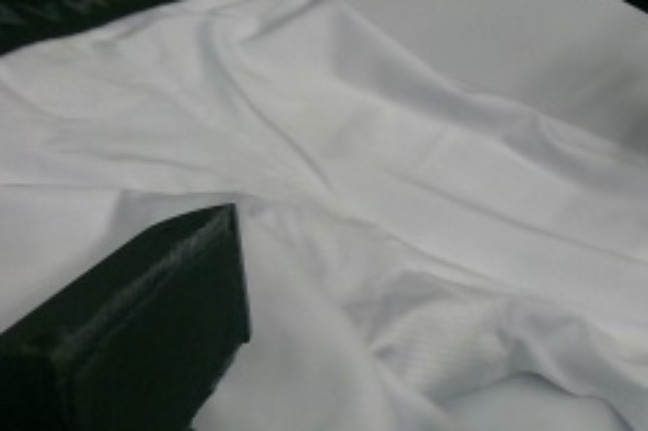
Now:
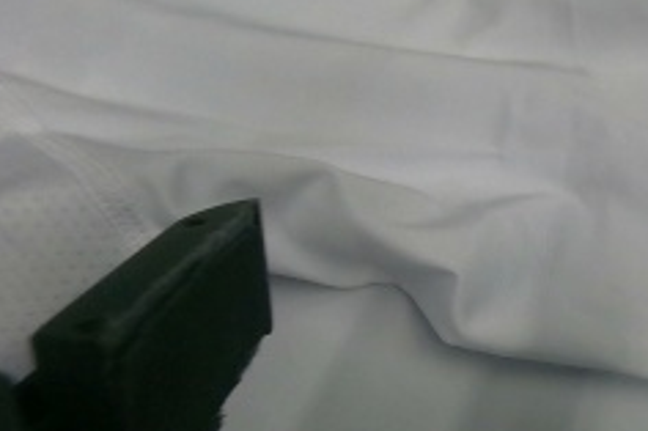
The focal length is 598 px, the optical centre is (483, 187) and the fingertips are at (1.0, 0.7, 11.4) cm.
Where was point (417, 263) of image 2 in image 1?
[633, 384]
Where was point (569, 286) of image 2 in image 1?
out of view
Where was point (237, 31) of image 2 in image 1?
[503, 224]
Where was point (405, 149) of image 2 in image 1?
[607, 313]
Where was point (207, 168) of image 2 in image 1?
[521, 307]
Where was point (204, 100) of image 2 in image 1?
[489, 264]
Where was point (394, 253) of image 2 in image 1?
[619, 375]
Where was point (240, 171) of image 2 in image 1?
[535, 311]
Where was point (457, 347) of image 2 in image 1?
out of view
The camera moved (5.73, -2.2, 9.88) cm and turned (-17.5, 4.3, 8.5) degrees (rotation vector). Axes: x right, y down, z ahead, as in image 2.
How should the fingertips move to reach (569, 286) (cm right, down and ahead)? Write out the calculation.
In image 1: out of view, so can't triangulate
Estimated depth ~ 15.6 cm
Right of the camera = (x - centre x) * depth / focal length = (569 - 483) * 15.6 / 598 = 2.2 cm
Down from the camera = (y - centre y) * depth / focal length = (286 - 187) * 15.6 / 598 = 2.6 cm
Offset = (right, down, depth) - fingertips = (2.2, 2.6, 15.6) - (1.0, 0.7, 11.4) = (1.2, 1.9, 4.2) cm
Between the fingers? no
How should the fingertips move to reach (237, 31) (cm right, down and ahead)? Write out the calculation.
In image 1: (503, 224)
Lens distortion: small
With the camera's turn undone = (503, 224) rotated by (17.5, -4.3, -8.5) degrees = (449, 39)
Parallax in x = 449 - 237 = 212 px
Pixels from centre = 449 - 483 = -34 px
Depth = (focal length * move right - pixels from centre * move ahead) / parallax = (598 * 5.73 - (-34) * 9.88) / 212 = (3426.54 - (-335.92)) / 212 = 3762.46 / 212 = 17.7 cm
Right of the camera = (x - centre x) * depth / focal length = (237 - 483) * 17.7 / 598 = -7.3 cm
Down from the camera = (y - centre y) * depth / focal length = (31 - 187) * 17.7 / 598 = -4.6 cm
Offset = (right, down, depth) - fingertips = (-7.3, -4.6, 17.7) - (1.0, 0.7, 11.4) = (-8.3, -5.3, 6.3) cm
Between the fingers? no
